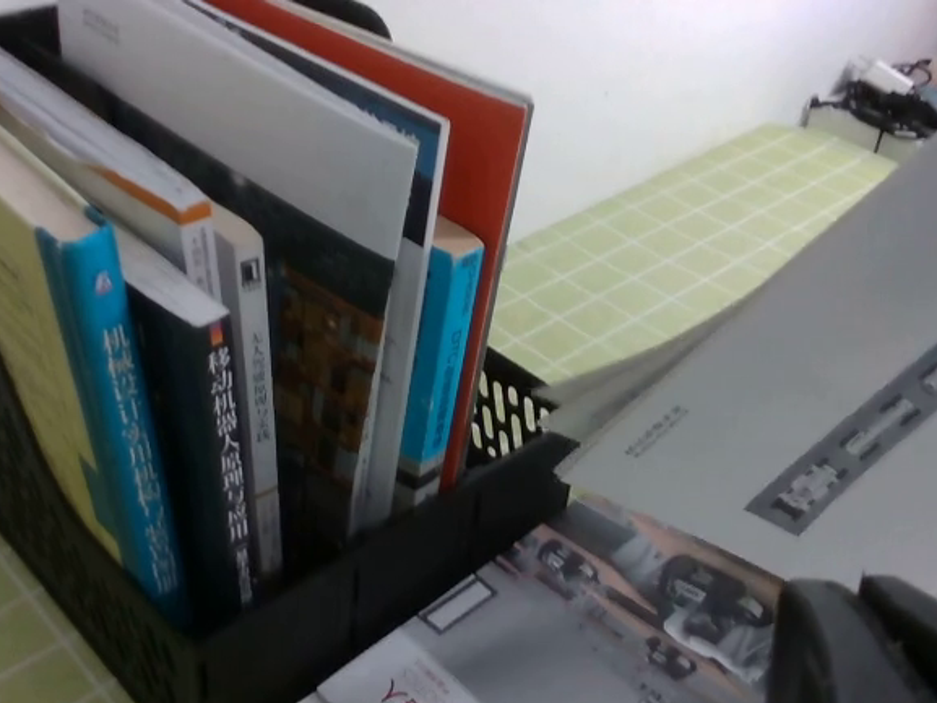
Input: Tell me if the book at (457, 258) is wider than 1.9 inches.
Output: nope
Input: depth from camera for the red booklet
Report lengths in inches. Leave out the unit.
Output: 14.9
